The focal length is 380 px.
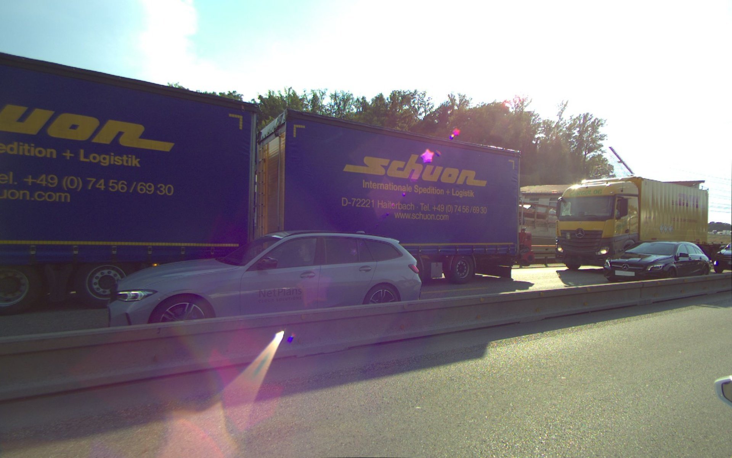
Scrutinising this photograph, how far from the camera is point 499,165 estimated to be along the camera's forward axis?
38.7ft

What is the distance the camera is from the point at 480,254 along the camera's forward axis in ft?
39.0

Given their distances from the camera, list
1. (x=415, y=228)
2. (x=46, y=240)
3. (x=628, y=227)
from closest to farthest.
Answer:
(x=46, y=240)
(x=415, y=228)
(x=628, y=227)

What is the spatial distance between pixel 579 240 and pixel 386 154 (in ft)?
35.5

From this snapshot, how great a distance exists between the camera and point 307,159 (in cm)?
847

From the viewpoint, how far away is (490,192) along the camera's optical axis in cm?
1159

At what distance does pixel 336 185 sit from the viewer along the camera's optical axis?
29.2 feet

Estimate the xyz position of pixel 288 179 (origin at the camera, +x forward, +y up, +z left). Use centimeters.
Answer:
(826, 110, 176)

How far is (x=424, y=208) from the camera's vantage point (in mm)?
10253

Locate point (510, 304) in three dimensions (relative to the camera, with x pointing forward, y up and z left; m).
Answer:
(6.43, -1.19, -2.43)

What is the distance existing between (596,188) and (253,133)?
14.2 metres

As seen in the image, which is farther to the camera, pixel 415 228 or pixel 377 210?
pixel 415 228

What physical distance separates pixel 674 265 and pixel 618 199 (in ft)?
12.8

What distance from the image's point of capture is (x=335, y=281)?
5526 mm

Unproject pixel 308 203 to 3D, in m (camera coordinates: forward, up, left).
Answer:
(8.50, 0.61, 1.38)

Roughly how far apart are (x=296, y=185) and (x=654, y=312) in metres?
7.66

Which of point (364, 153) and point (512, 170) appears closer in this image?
point (364, 153)

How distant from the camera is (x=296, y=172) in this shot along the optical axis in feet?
27.5

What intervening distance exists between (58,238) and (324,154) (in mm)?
5147

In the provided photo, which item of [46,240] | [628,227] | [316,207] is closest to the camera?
[46,240]

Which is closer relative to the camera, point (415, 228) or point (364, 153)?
point (364, 153)

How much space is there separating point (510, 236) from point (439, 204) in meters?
3.18

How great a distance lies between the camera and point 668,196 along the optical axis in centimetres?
1775
